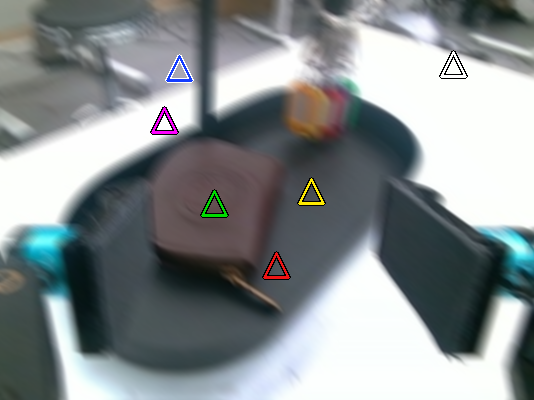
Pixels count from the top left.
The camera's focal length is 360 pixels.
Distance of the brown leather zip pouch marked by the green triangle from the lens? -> 23.3 centimetres
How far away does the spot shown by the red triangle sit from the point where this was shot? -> 23.8 centimetres
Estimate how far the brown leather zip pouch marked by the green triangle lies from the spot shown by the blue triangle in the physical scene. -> 179.4 centimetres
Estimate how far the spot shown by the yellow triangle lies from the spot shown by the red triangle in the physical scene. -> 8.0 centimetres
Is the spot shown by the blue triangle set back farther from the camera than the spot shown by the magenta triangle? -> yes
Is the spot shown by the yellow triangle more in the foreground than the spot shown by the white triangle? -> yes
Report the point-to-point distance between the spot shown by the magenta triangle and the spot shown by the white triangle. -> 39.3 centimetres
